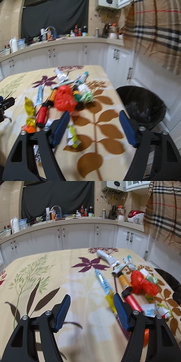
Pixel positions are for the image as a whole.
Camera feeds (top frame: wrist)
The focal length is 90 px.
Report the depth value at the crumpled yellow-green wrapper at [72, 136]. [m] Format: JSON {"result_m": 0.129}
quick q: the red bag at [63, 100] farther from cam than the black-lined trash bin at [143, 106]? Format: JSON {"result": false}
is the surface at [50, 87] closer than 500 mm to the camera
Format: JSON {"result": true}
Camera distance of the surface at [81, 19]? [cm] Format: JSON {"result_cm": 124.4}
